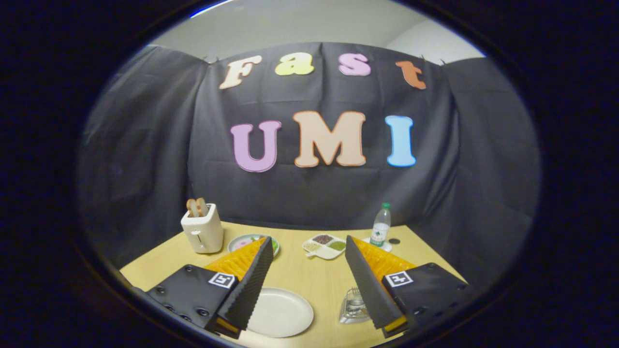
- Determine whether the surface at x=372, y=291 or the surface at x=378, y=170 is closer to the camera.
- The surface at x=372, y=291.
- Quick check: how far is the surface at x=329, y=163 from the surface at x=246, y=133 (cm)? A rough figure will do. Spell it out.
- Forty-seven centimetres.
- Distance of the surface at x=350, y=284 from the lens (cm)? A rough figure will do. Spell it out.
- Thirty-five centimetres.
- Checking: how far is the surface at x=365, y=75 from my camera right now (cm)? A rough figure will do. Spell it out.
- Sixty-three centimetres.
